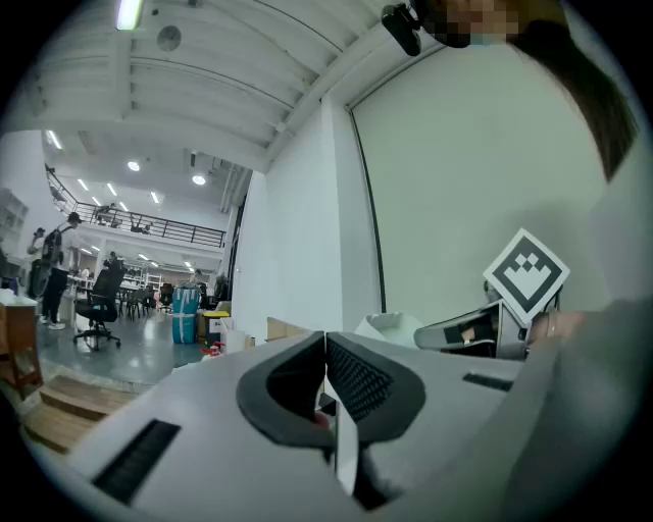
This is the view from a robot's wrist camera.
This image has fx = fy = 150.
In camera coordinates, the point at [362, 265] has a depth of 0.622 m.
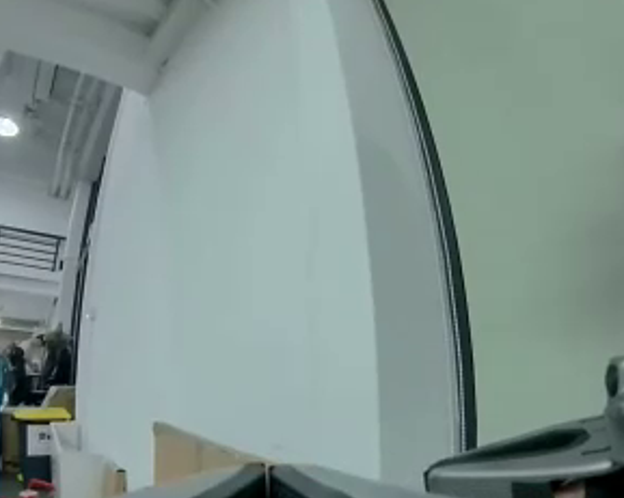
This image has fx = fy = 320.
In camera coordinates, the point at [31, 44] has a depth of 1.218 m.
